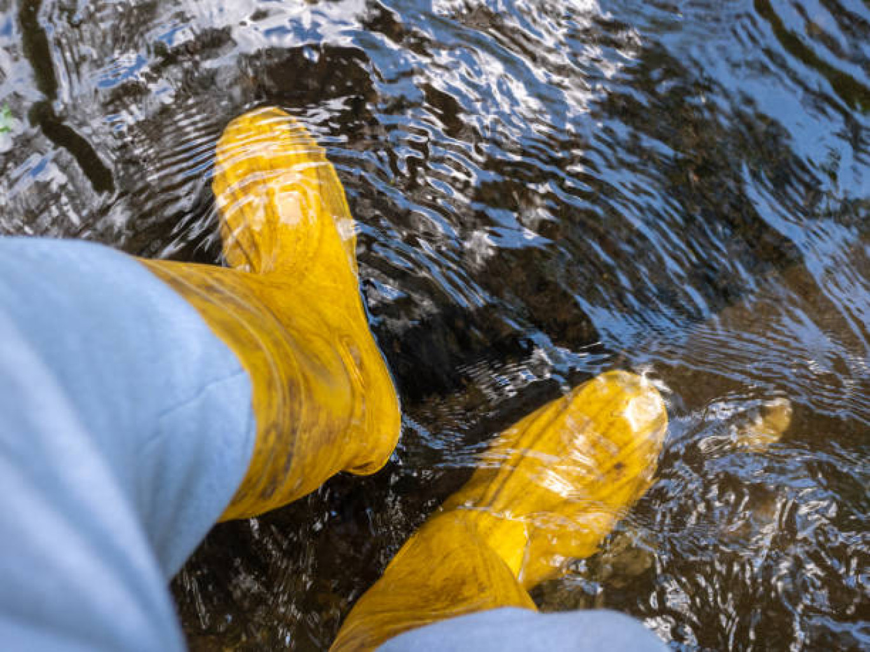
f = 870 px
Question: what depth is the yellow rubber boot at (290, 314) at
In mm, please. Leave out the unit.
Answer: 598

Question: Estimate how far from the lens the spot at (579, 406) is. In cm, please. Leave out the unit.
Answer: 78.2

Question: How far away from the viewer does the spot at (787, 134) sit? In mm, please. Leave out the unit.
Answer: 767

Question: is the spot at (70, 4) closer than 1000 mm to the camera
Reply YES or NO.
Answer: YES

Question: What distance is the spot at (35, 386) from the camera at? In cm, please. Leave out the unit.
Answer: 38.4

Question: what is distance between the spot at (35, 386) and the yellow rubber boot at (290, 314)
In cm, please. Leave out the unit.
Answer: 23.0

